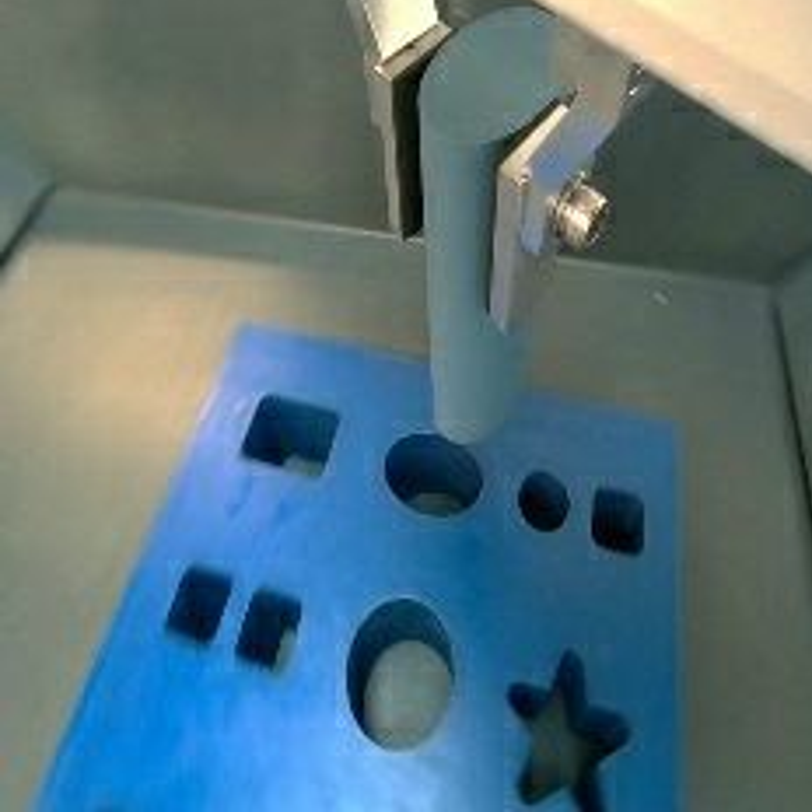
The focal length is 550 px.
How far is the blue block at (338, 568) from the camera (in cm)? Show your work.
Physical size ≈ 23.4 cm
Edge pixels: (138, 568), (677, 568)
Size in pixels = 677 - 138 = 539 px
Depth = focal length * physical size / size in pixels = 550 * 23.4 / 539 = 23.9 cm
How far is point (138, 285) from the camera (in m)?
0.380
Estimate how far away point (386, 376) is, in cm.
28.1
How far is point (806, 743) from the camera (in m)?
0.246
